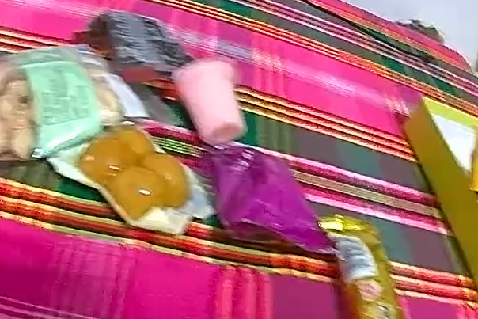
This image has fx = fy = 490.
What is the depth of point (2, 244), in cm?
18.0
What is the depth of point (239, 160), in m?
0.235
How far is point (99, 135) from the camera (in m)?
0.222
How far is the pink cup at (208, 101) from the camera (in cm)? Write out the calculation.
True size: about 3.0 cm
Opposite edges: (187, 109), (235, 93)
Size in the image = sqrt((235 - 187)^2 + (109 - 93)^2) = 51 px
Distance from the camera = focal length * true size / size in the image = 490 * 3.0 / 51 = 28.8 cm
